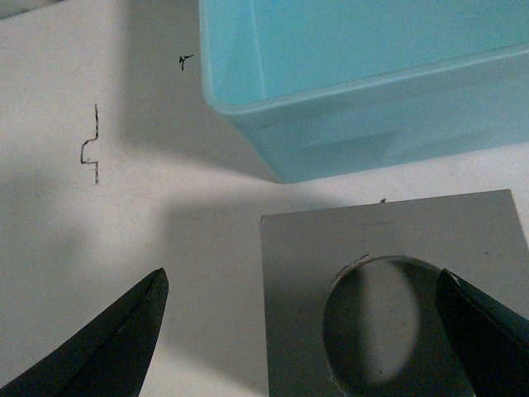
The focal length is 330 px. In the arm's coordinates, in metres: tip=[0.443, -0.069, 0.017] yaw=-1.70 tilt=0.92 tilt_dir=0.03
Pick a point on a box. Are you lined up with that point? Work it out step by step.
Box: at (336, 87)
Spot straight below the gripper: (297, 281)
Gap right in the picture ≈ 0.016 m
Gap up in the picture ≈ 0.060 m
Picture right, in the arm's axes = (cos(yaw), sin(yaw)) = (cos(-1.70), sin(-1.70)) = (-0.129, -0.992)
Picture up, in the arm's axes = (-sin(yaw), cos(yaw)) = (0.992, -0.129)
Move = gap right · picture right + gap up · picture up = 0.016 · (-0.129, -0.992) + 0.060 · (0.992, -0.129) = (0.057, -0.024) m
Target = tip + move = (0.443, -0.069) + (0.057, -0.024) = (0.500, -0.093) m
Distance to move = √(0.057² + (-0.024)²) = 0.062 m
Lined up (within 0.02 m)? 0.062 ≥ 0.02, so no
